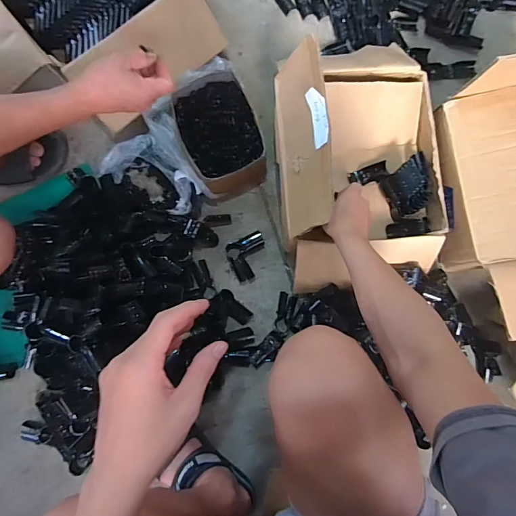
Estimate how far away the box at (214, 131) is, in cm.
80.1
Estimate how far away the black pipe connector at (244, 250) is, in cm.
80.7
